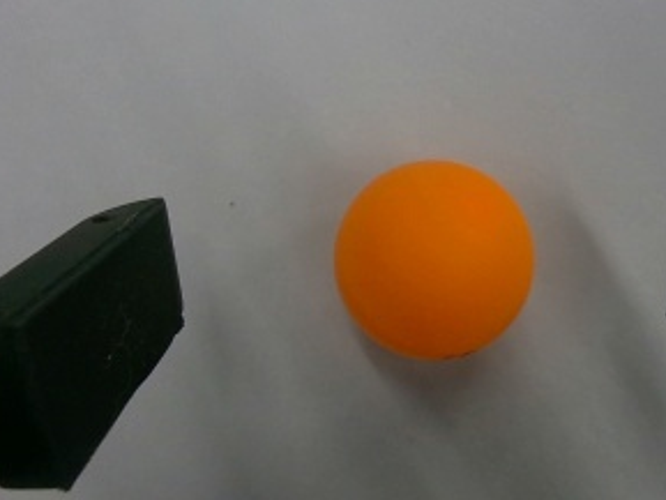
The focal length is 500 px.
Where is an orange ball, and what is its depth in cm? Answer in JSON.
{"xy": [434, 259], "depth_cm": 8.8}
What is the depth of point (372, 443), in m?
0.12
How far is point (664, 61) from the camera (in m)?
0.12
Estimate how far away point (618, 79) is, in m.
0.12
